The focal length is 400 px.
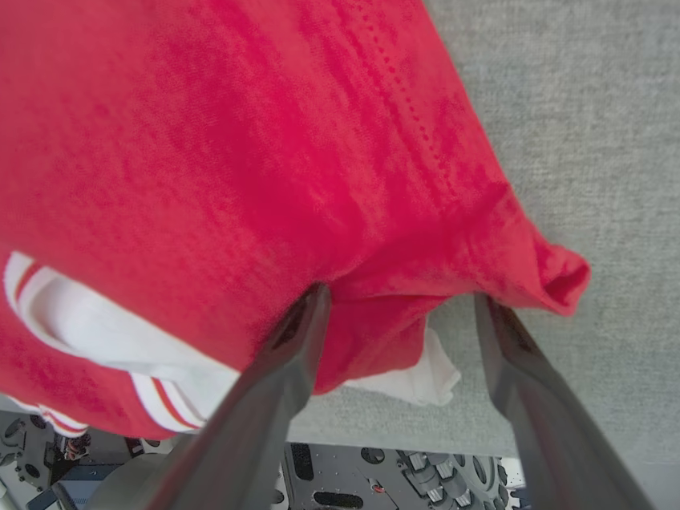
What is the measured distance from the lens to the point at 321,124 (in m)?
0.09

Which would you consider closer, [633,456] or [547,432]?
[547,432]

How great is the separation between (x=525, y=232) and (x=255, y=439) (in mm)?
69

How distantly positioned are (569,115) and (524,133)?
0.035 feet

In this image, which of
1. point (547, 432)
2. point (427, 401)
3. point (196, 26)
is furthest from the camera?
point (427, 401)

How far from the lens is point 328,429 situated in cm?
14.8

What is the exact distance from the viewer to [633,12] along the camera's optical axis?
7.4cm

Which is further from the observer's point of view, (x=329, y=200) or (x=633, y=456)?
(x=633, y=456)

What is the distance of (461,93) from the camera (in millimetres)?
86

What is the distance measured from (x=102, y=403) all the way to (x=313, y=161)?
0.406 feet

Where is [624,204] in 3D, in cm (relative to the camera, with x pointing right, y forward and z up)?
(6.9, 8.8, 1.2)

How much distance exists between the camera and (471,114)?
0.284ft

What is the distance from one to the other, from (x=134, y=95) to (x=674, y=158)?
12.5 centimetres

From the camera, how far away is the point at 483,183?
3.48 inches

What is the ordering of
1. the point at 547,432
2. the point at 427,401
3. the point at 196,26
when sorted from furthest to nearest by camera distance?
1. the point at 427,401
2. the point at 196,26
3. the point at 547,432

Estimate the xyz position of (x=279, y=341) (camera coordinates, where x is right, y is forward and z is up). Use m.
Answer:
(-0.013, 0.086, -0.019)

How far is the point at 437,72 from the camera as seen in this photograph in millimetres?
85

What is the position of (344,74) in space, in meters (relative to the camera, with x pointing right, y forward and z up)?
(0.001, 0.088, 0.040)

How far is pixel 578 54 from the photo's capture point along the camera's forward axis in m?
0.08

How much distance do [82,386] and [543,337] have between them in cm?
15.7

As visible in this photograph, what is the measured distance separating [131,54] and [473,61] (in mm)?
76

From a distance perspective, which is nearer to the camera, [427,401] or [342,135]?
[342,135]

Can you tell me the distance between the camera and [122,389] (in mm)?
143
